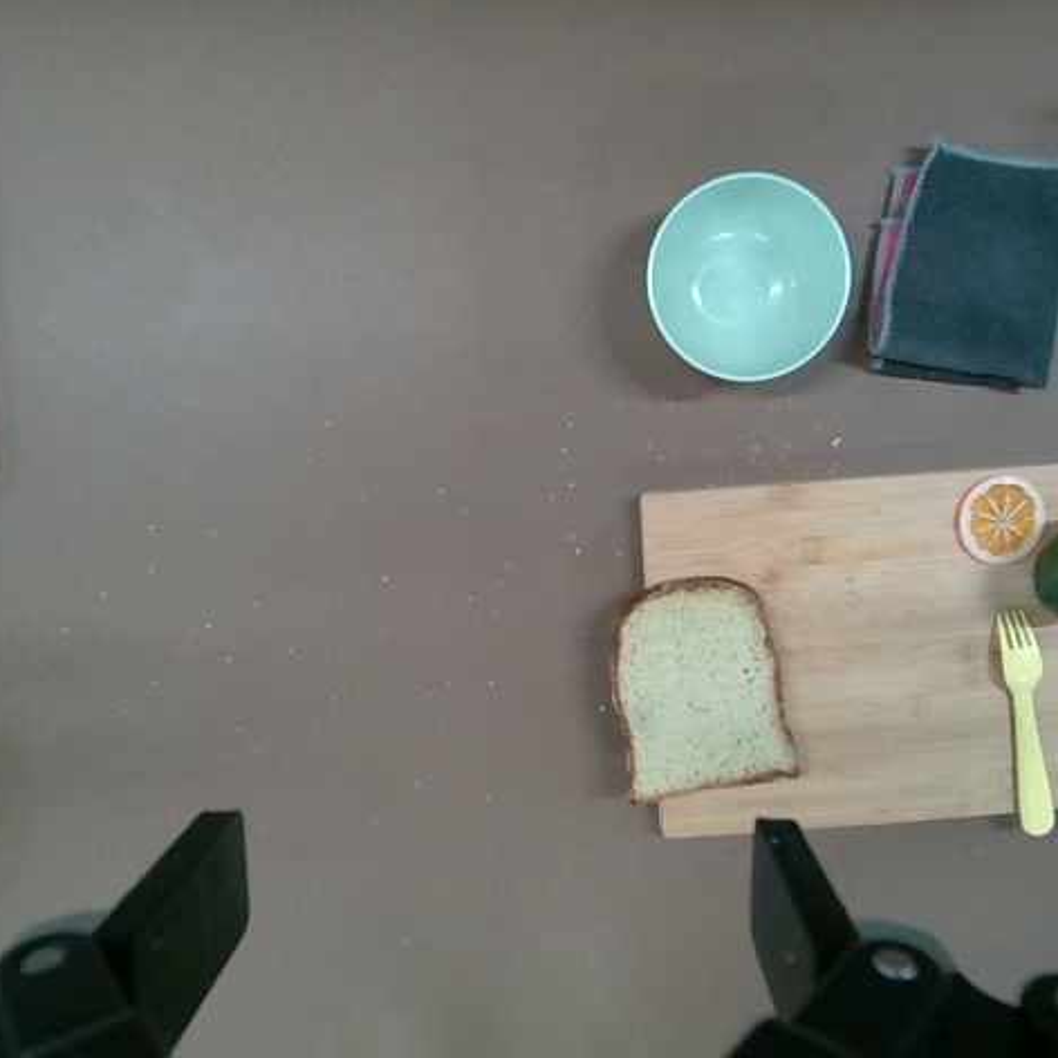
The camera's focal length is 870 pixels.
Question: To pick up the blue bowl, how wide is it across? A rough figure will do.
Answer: 0.12 metres

